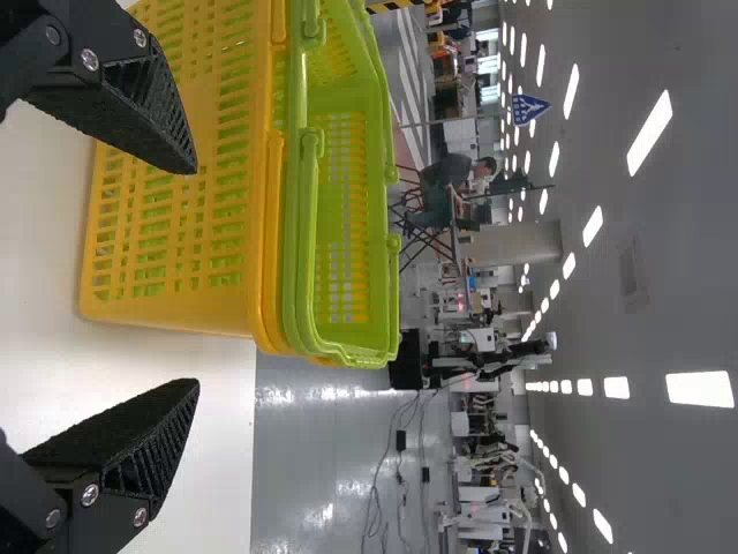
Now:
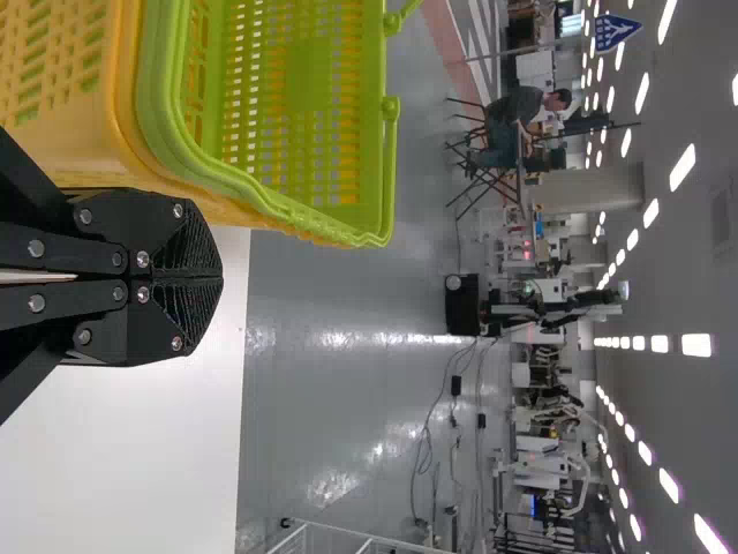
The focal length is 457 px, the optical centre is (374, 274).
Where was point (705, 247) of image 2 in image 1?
[617, 297]
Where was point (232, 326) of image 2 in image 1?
[244, 423]
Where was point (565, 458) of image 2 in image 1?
[507, 507]
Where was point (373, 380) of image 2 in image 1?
[322, 442]
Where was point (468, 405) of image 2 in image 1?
[413, 459]
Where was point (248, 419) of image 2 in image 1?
hidden
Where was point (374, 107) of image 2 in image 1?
[381, 244]
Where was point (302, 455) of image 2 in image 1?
[256, 528]
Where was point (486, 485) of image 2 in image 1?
[432, 541]
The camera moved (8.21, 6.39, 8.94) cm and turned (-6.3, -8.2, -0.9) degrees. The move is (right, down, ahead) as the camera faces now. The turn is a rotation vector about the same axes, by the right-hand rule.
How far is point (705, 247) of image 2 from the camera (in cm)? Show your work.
In image 1: (617, 297)
Lens distortion: small
Without the rotation = (617, 297) rotated by (6.3, 8.2, 0.9) degrees = (708, 251)
Parallax in y = 251 - 247 = 4 px, too small to triangulate
Depth by eye ≈ 513.1 cm
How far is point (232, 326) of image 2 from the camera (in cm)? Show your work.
In image 1: (244, 423)
Lens distortion: small
Without the rotation = (244, 423) rotated by (6.3, 8.2, 0.9) degrees = (313, 364)
Parallax in x = 313 - 232 = 81 px
Pixels from centre = 313 - 374 = -61 px
Depth = (focal length · move right - pixels from centre · move ahead) / parallax = (457 · 8.21 - (-61) · 8.94) / 81 = (3751.97 - (-545.34)) / 81 = 4297.31 / 81 = 53.1 cm
